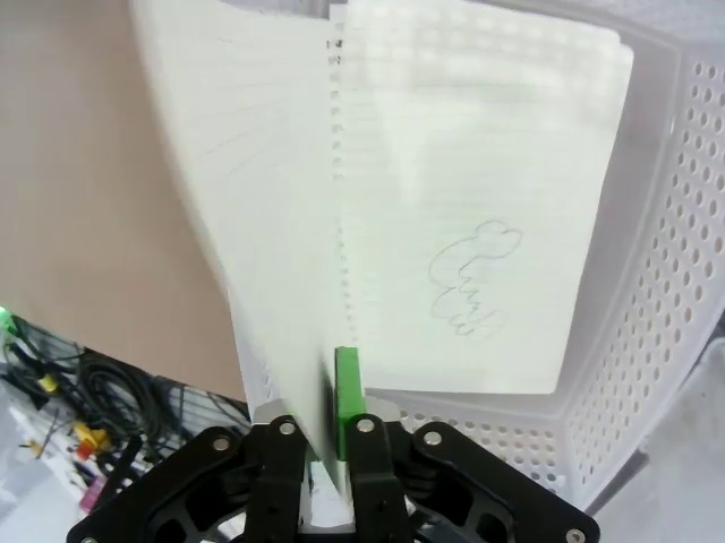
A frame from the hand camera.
Question: Which one's further back, the surface at (588, 332) or the surface at (514, 169)?
Answer: surface at (588, 332)

Question: The surface at (435, 386) is further than the surface at (463, 294) by how much in centimetres? A rough figure will do. Leave out the unit.
Answer: 4

Question: Does the surface at (368, 336) or the surface at (715, 209) sit farther from the camera?
Answer: surface at (368, 336)

Question: Depth reading at the surface at (390, 311) in centimetres? A rough figure will do. Leave out the unit.
Answer: 25

Question: What distance separates the surface at (463, 294) from the surface at (368, 336) in centimetres? A rough figure will do. Leave out the unit.
Answer: 7

Question: How distant is the surface at (435, 386) from the surface at (390, 311) in centimetres? A rough figure will do. Leave out the unit.
Answer: 7

Question: How long would a straight line from the surface at (715, 209) to the surface at (588, 332) be in centimetres? A rough figure will do. Leave out the unit.
Answer: 12

